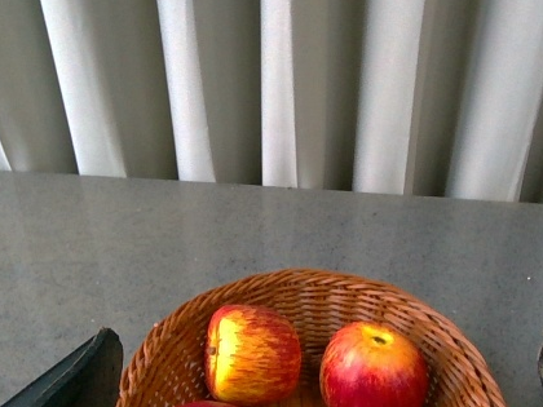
Query: What's the depth of the point at (232, 259) in this frame?
A: 56.1 centimetres
B: 90.7 centimetres
Result: A
Query: How far from the camera would you say the point at (449, 138) is?
A: 33.5 centimetres
B: 69.6 centimetres
Result: B
Query: Could you check which is nearer to the camera, the point at (504, 326) or the point at (431, 92)?
A: the point at (431, 92)
B: the point at (504, 326)
Result: B
